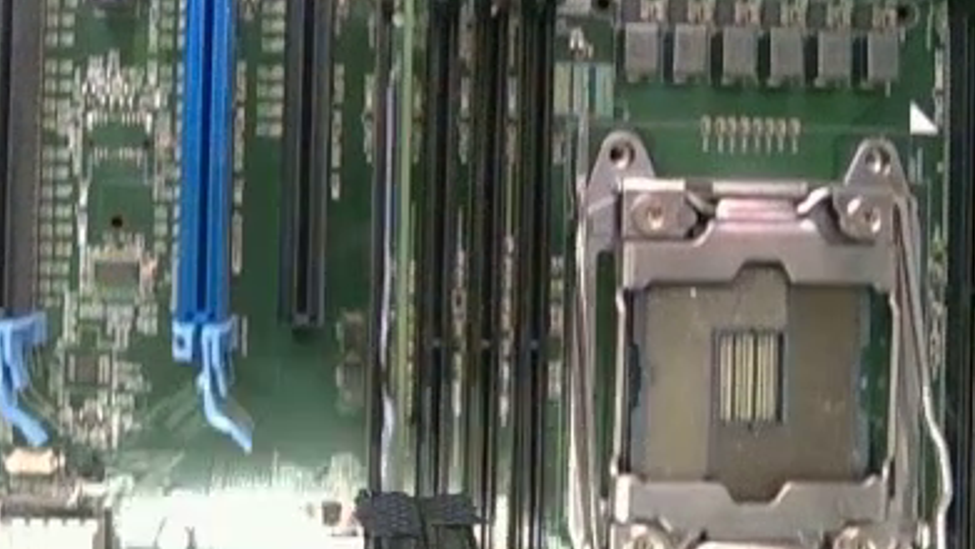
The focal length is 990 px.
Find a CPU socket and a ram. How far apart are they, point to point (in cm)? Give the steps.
CPU socket: at (751, 358), depth ≈ 21.0 cm
Ram: at (387, 205), depth ≈ 21.0 cm
Difference in the image plane ≈ 8.5 cm
Depth difference = 21.0 − 21.0 = 0.0 cm
Total distance = √(difference in the image plane² + depth difference²) = √(8.5² + 0.0²) = 8.5 cm
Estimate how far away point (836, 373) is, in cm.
21.0
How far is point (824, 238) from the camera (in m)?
0.209
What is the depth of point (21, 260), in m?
0.206
